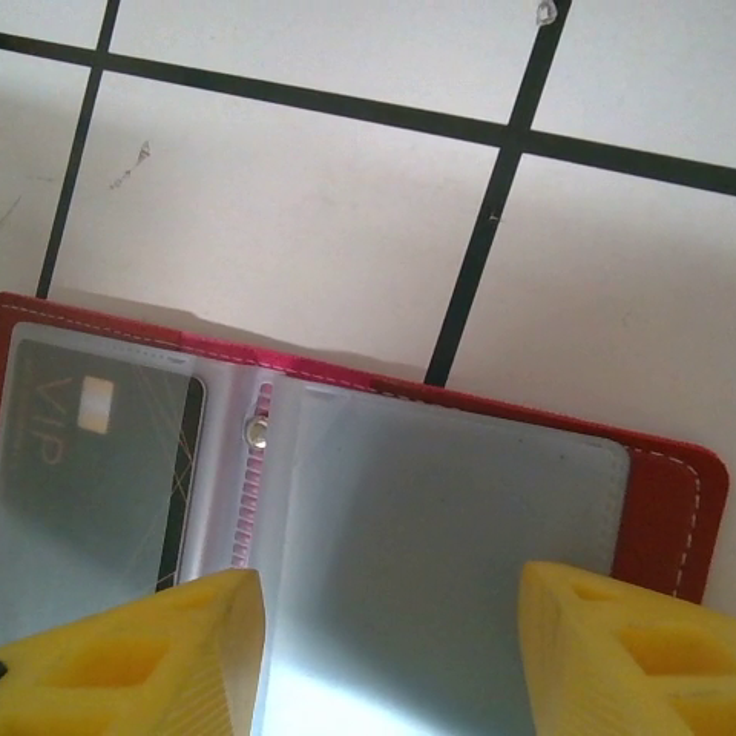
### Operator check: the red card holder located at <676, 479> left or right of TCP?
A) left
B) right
B

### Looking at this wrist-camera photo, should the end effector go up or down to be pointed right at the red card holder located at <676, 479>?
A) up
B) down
A

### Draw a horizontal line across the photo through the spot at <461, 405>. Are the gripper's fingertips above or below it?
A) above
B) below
B

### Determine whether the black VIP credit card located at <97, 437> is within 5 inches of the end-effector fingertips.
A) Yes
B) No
A

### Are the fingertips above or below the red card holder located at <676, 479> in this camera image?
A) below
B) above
A

